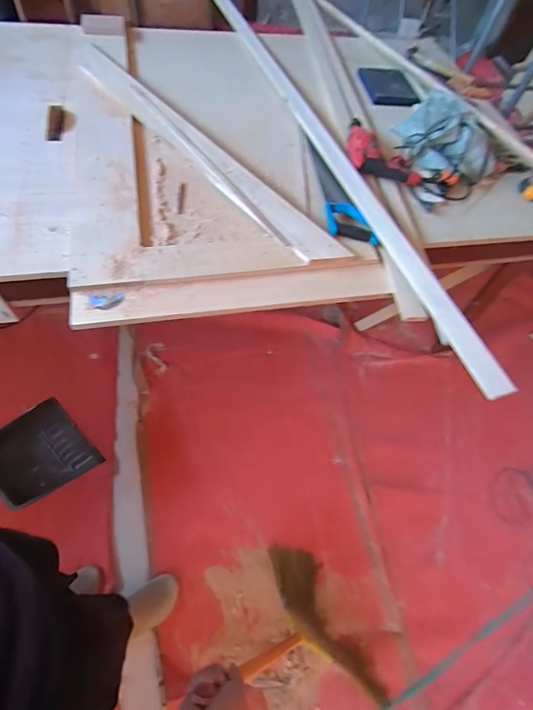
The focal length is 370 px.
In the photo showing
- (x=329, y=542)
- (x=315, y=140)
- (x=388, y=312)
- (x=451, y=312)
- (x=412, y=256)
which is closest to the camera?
(x=451, y=312)

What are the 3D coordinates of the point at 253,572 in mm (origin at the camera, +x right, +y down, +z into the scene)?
(-45, 744, 1265)

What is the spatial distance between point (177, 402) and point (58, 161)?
3.095ft

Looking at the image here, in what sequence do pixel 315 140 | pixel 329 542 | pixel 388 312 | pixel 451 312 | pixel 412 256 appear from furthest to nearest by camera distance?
pixel 388 312 > pixel 329 542 > pixel 315 140 > pixel 412 256 > pixel 451 312

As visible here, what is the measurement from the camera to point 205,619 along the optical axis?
3.840 feet

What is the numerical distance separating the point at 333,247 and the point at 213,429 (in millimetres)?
951

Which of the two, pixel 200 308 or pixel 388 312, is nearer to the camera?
pixel 200 308

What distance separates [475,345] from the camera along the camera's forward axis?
73.3cm

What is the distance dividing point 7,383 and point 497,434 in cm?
209.3

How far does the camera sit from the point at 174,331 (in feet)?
5.421

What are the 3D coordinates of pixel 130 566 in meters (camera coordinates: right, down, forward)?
(-0.447, 0.697, 1.219)

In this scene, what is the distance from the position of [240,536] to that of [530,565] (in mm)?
1025

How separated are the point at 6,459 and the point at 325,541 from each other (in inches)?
42.23

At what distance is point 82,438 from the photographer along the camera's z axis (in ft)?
3.929

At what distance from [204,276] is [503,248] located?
2.834ft

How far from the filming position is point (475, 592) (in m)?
1.226

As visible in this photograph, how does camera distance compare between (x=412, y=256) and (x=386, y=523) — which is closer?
(x=412, y=256)

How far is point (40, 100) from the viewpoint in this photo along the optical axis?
1139 mm

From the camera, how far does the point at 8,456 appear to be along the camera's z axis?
1.111m

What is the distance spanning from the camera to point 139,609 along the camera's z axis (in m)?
1.127

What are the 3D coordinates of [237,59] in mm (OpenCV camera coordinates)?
(-106, -1072, 1341)

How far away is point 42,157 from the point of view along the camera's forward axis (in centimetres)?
101.9
